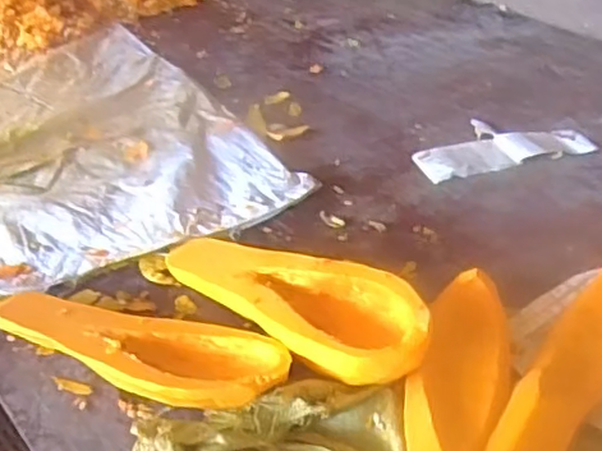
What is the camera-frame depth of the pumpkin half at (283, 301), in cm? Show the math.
Edge pixels: (170, 251), (422, 357)
Actual size across the view: about 29.7 cm
Size in pixels = sqrt((422 - 170)^2 + (357 - 251)^2) = 273 px
Focal length: about 750 px
Distance from the camera = focal length * actual size / size in pixels = 750 * 29.7 / 273 = 81.6 cm
